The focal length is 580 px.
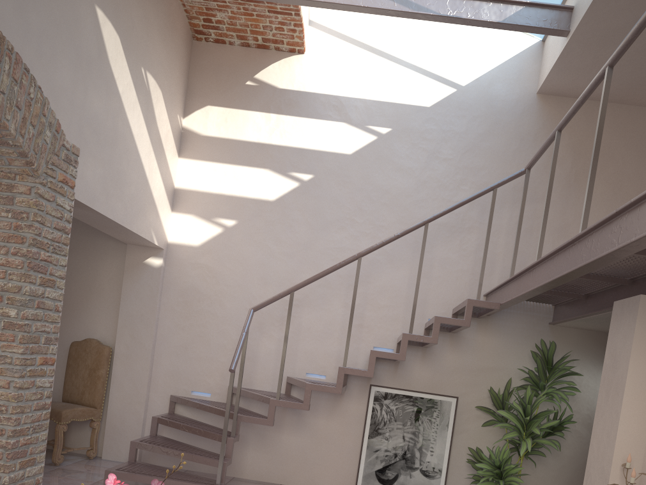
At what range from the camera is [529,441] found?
15.3ft

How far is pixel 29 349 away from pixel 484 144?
457 centimetres

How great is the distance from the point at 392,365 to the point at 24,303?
11.2 feet

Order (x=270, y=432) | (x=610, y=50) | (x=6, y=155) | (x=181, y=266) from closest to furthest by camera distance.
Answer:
(x=6, y=155), (x=610, y=50), (x=270, y=432), (x=181, y=266)

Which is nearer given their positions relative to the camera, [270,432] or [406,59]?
[270,432]

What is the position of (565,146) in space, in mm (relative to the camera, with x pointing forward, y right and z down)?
(6131, 2419, -927)

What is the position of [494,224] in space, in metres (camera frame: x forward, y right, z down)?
(6.03, 1.73, -0.18)

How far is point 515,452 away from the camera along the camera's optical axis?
5531mm

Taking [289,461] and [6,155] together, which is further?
[289,461]

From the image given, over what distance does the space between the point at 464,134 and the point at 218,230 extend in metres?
2.67

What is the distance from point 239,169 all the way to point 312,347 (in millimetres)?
1959

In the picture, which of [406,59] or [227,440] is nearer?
[227,440]

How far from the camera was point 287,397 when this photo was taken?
18.0 ft

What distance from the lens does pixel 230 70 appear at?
6.57 m

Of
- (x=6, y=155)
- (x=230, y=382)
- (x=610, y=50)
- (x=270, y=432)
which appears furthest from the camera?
(x=270, y=432)

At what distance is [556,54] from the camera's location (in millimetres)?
5686

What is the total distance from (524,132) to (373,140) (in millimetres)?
1508

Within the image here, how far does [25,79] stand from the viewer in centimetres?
383

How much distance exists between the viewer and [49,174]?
408cm

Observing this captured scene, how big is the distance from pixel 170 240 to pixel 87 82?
79.1 inches

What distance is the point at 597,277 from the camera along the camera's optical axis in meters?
4.12

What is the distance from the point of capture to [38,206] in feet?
13.0

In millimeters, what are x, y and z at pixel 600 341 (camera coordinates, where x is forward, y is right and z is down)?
(5697, 2793, 964)
